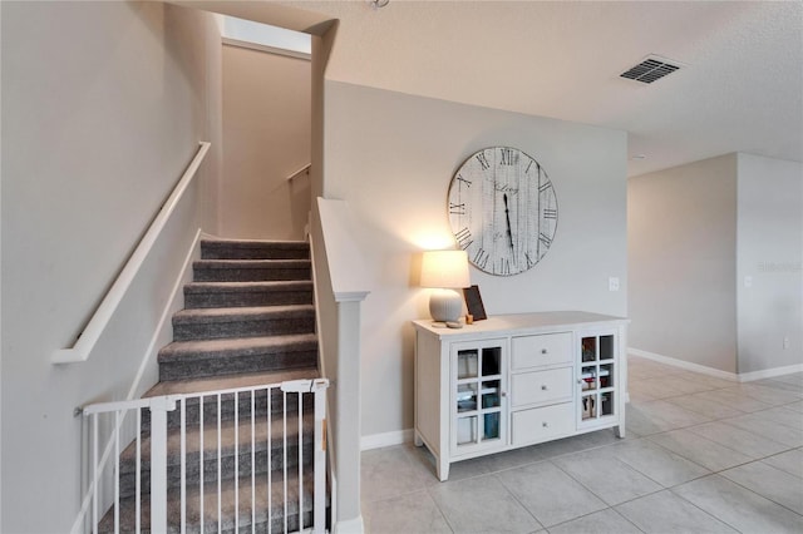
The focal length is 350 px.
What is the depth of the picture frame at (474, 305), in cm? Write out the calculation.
Opposite edges: (470, 285), (480, 320)
Actual size ≈ 26.5 cm
Size in the image = √((480 - 470)² + (320 - 285)²) = 36 px
Depth = focal length × actual size / size in the image = 350 × 26.5 / 36 = 257.6 cm
